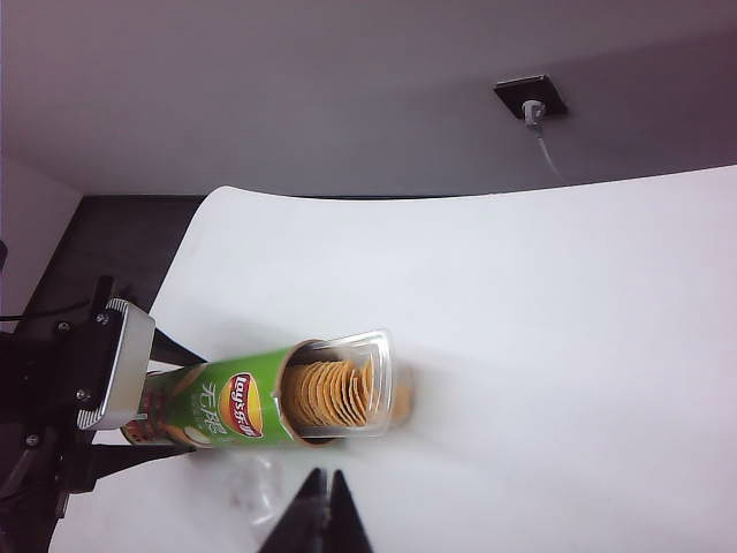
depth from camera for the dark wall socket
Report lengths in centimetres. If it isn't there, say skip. roughly 79.2 centimetres
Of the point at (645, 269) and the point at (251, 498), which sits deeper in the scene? the point at (251, 498)
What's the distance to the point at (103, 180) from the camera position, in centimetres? roughly 244.8 centimetres
